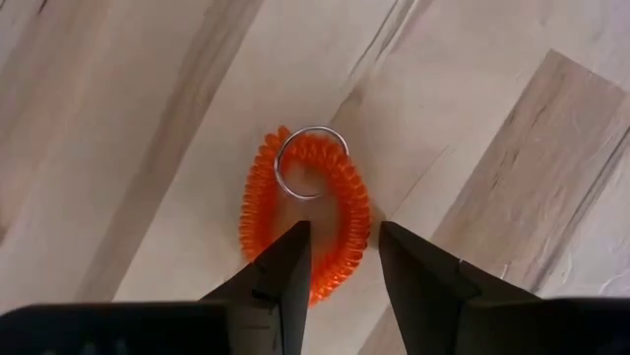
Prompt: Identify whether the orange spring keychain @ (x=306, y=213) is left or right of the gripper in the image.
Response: Left

